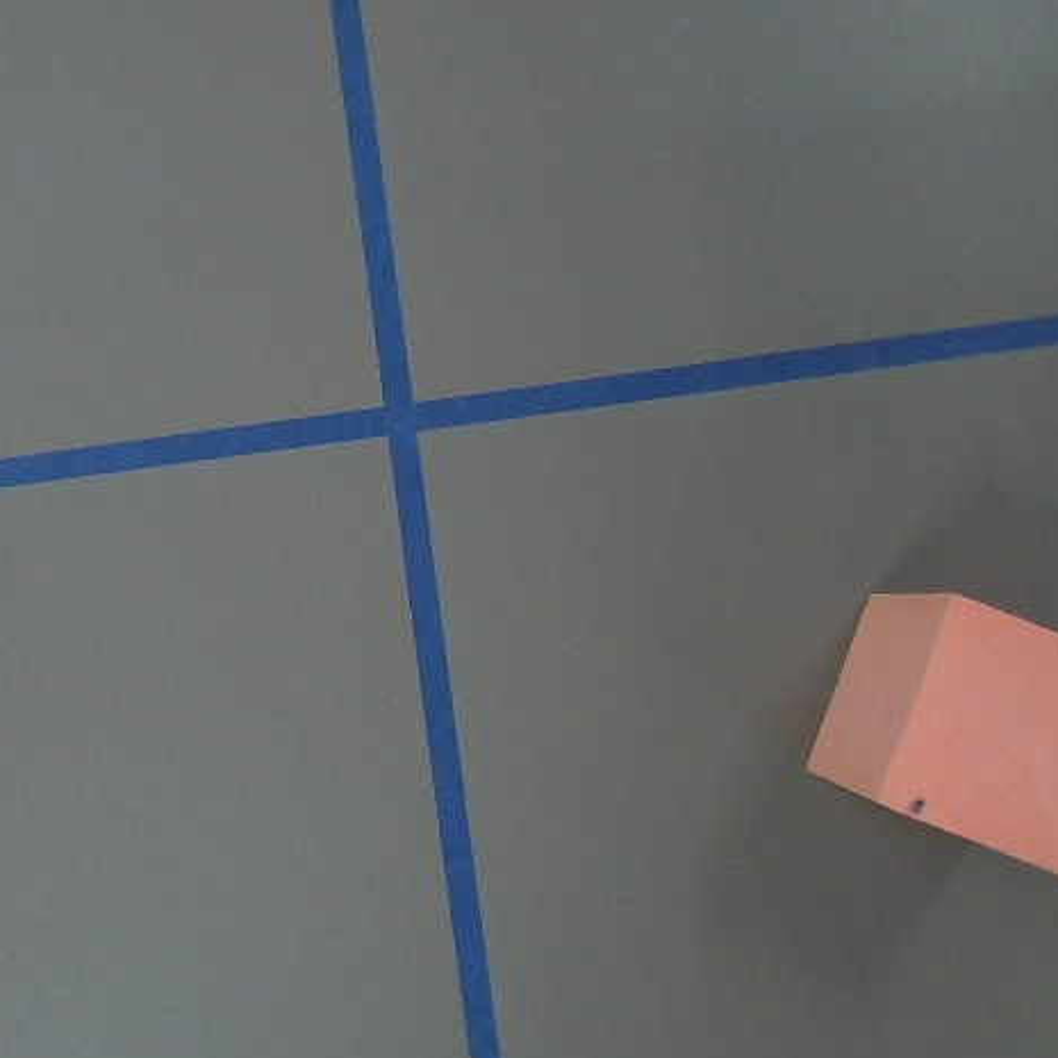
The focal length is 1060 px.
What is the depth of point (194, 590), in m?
0.36
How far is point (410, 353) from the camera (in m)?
0.36
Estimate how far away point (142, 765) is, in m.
0.36
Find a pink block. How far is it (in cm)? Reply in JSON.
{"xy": [974, 717], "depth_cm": 28.8}
